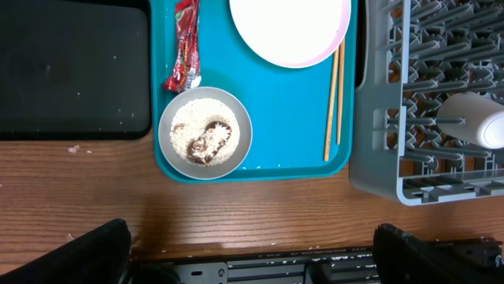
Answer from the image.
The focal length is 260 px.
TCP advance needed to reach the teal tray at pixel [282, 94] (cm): 31.8
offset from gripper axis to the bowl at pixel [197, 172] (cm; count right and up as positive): (-7.3, -11.1)
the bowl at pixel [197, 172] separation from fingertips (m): 0.253
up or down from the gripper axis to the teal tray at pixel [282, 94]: down
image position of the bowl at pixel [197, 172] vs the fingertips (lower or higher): higher
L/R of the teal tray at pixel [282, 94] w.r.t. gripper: right
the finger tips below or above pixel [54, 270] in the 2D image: above
